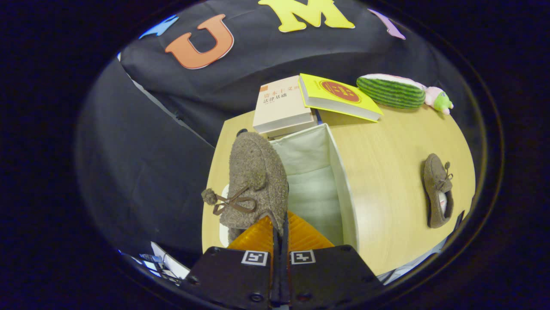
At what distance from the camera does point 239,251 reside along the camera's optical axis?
6.5 cm

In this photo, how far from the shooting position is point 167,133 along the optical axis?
596mm

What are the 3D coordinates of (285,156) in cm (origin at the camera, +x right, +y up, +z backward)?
(1.3, 0.2, -29.9)

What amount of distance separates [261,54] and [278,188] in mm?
595

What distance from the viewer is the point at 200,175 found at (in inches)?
32.20

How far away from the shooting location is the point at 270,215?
12.2 centimetres

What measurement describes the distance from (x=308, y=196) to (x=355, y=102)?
339mm

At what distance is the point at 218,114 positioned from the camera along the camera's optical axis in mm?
690

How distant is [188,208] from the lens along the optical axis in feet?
2.270

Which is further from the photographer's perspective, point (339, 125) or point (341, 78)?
point (341, 78)

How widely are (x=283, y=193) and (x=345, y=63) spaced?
669 mm

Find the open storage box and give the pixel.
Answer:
(339, 181)

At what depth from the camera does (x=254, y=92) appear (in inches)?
23.15

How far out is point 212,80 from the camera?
1.639 feet

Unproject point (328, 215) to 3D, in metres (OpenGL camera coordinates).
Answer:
(0.117, -0.158, -0.287)

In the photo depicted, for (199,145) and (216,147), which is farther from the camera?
(199,145)

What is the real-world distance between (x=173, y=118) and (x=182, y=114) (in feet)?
0.220

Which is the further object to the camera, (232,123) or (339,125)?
(232,123)
